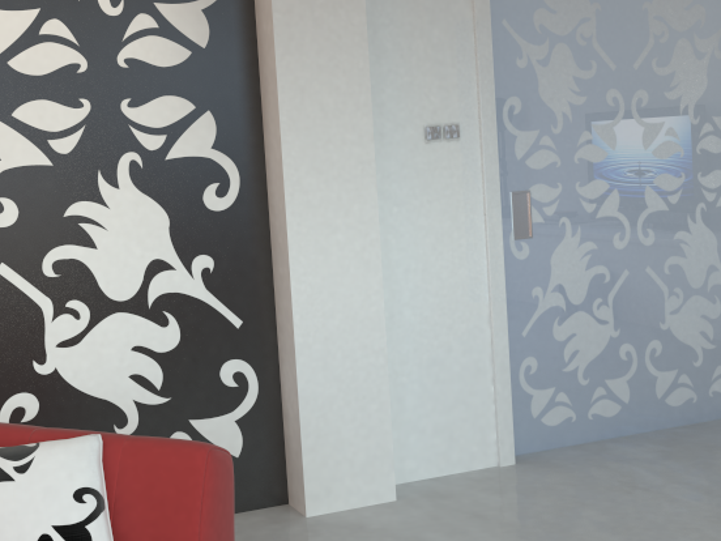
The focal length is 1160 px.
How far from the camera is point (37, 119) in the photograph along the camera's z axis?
432 centimetres

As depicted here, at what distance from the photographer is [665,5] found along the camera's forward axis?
5.56 metres

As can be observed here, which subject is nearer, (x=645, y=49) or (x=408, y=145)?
(x=408, y=145)

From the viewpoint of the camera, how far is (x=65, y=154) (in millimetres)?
4377

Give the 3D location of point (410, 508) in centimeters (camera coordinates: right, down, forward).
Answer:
(20, 96, 474)

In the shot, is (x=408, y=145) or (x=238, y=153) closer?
(x=238, y=153)

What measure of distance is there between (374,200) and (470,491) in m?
1.29

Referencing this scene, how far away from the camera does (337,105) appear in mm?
4604

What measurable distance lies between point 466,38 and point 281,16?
0.95m

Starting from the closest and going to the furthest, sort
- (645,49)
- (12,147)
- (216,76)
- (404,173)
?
(12,147), (216,76), (404,173), (645,49)

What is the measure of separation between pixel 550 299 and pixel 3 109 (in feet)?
8.56

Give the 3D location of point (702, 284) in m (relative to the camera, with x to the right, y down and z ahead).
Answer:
(1.66, 0.06, 5.77)

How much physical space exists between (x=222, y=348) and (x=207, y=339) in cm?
8

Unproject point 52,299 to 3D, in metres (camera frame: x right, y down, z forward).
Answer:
(-1.18, 0.11, 4.40)

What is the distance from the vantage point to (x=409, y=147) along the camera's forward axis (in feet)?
16.3

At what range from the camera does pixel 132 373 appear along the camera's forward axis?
179 inches

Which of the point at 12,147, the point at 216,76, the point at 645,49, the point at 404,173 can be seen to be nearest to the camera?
the point at 12,147

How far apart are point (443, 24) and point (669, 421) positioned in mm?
2249

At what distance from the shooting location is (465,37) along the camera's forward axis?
5035mm

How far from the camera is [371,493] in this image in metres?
4.80

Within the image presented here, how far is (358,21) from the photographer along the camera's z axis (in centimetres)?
461

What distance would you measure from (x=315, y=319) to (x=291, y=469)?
2.13ft

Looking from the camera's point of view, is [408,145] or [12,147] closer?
[12,147]
